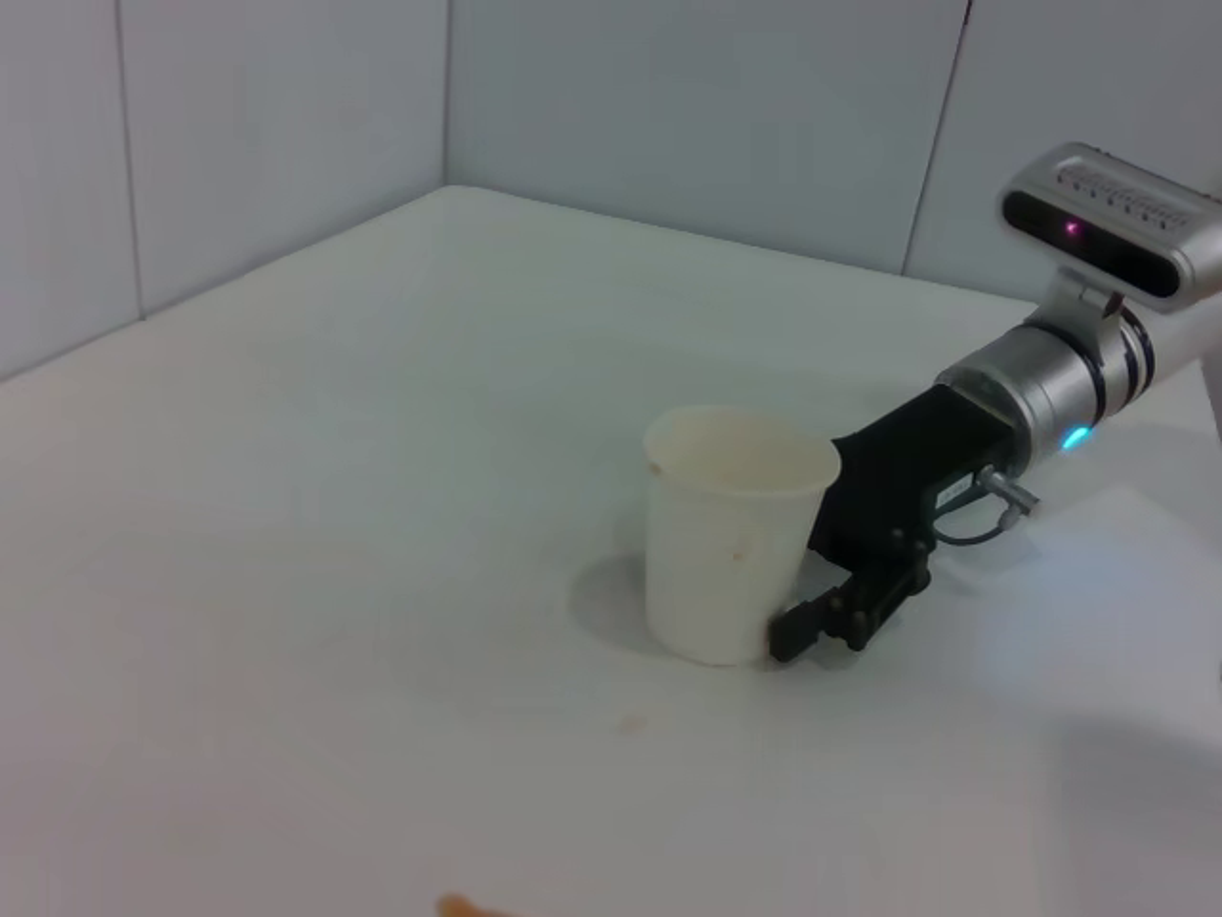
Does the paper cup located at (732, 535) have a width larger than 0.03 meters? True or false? true
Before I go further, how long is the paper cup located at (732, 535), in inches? Maybe 3.8 inches.
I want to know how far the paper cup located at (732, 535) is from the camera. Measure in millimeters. About 399 millimeters from the camera.
